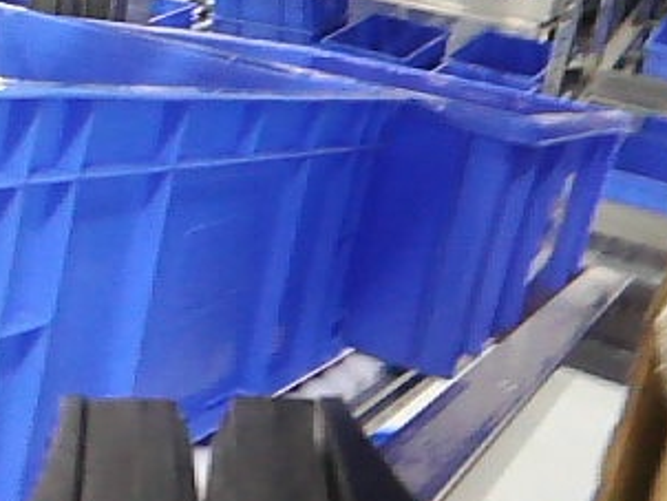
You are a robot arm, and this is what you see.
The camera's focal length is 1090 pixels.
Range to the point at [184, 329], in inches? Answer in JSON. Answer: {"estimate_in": 18.3}
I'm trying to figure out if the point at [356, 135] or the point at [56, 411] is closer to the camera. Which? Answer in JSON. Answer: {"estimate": "point at [56, 411]"}
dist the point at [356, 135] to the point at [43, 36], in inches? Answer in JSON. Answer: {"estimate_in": 10.3}
